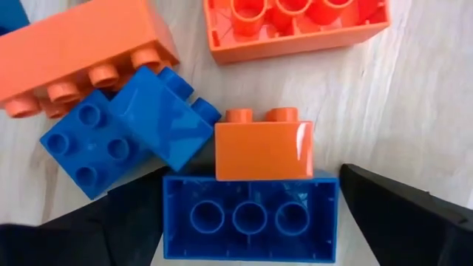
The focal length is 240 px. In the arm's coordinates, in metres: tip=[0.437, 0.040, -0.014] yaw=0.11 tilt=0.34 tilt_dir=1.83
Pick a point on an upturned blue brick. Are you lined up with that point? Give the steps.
Upturned blue brick: pixel (250, 219)
Where the gripper would land: (262, 174)
Error right in the image ≈ -0.005 m
Error up in the image ≈ -0.010 m
Image right, in the arm's axes = (cos(yaw), sin(yaw)) = (cos(0.11), sin(0.11)) = (0.994, 0.110)
Image up, in the arm's axes = (-sin(yaw), cos(yaw)) = (-0.110, 0.994)
Move = error right × image right + error up × image up = -0.005 × (0.994, 0.110) + (-0.010) × (-0.110, 0.994) = (-0.004, -0.010) m
Target = tip + move = (0.437, 0.040) + (-0.004, -0.010) = (0.433, 0.030) m
Distance to move = √((-0.004)² + (-0.010)²) = 0.011 m
Lined up (within 0.02 m)? 0.011 < 0.02, so yes
